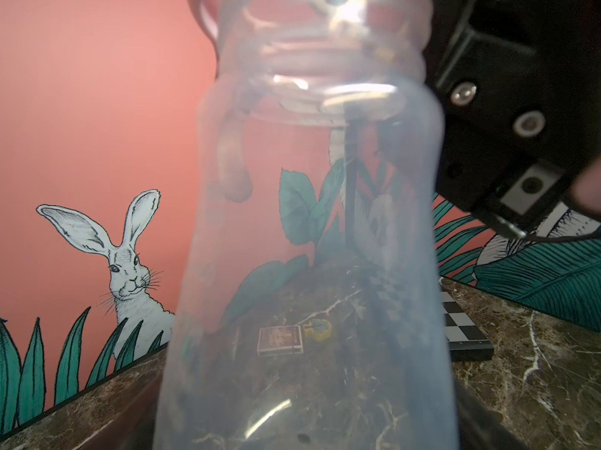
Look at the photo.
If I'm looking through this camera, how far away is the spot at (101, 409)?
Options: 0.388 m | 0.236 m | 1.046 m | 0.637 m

0.388 m

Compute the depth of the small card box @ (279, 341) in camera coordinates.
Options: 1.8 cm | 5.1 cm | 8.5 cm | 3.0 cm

8.5 cm

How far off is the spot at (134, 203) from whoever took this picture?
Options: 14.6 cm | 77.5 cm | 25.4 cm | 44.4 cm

44.4 cm

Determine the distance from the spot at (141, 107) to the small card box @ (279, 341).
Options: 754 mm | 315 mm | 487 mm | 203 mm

487 mm

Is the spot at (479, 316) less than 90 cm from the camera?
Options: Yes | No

Yes

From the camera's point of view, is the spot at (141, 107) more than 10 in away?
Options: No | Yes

Yes

